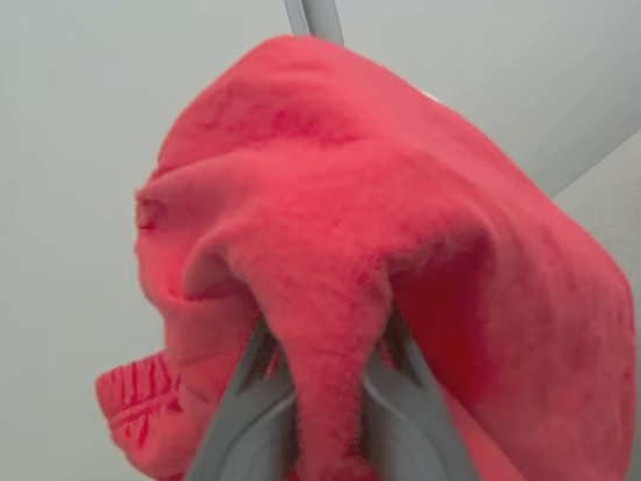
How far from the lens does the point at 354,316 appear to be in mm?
81

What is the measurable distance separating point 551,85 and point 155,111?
792 millimetres

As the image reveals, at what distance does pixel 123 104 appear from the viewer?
57.7 centimetres

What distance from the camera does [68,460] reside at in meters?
0.596

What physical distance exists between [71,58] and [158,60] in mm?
86

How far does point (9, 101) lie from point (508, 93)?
30.77 inches

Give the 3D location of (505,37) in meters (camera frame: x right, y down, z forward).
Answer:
(0.315, -0.344, 0.956)

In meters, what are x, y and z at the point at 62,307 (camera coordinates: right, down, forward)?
(-0.256, 0.067, 0.569)

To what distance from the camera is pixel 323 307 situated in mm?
80

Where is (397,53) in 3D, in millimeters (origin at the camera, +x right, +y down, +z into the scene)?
(109, -263, 804)

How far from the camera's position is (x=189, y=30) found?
1.990ft

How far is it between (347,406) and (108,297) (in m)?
0.567

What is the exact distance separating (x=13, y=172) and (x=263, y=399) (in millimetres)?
529

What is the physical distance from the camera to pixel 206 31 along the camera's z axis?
24.37 inches

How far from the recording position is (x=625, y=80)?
4.162 feet

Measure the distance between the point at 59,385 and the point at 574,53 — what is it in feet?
3.502

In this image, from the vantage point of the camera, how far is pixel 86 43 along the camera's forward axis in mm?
546

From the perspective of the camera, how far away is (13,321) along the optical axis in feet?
1.780
